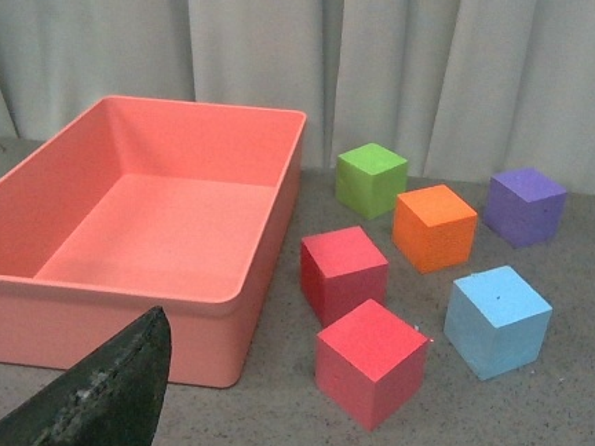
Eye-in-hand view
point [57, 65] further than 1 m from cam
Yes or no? No
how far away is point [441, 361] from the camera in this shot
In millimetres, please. Its depth is about 455 mm.
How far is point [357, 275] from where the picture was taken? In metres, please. The camera is 0.464 m from point [357, 275].
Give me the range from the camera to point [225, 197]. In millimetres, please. I'd say 671 mm.
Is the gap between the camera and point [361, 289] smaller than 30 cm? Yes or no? No
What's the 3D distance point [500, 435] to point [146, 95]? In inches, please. Looks like 23.4 in.
